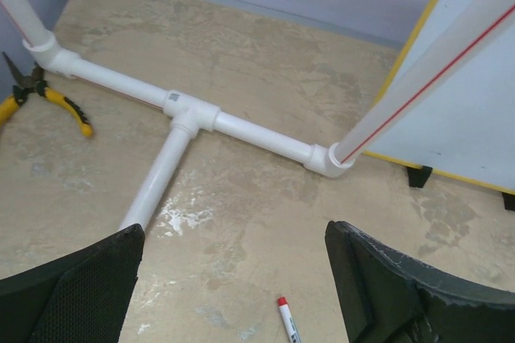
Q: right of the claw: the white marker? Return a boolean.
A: true
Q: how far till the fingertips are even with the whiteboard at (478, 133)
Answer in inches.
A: That'd be 7.9 in.
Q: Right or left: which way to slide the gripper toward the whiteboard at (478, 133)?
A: Confirmed: right.
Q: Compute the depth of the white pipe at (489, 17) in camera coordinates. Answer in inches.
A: It's about 6.5 in away.
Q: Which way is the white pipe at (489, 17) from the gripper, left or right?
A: Should be right.
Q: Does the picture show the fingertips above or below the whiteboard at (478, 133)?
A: In the picture, the fingertips are below the whiteboard at (478, 133).
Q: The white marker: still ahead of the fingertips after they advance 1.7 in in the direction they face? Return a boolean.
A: false
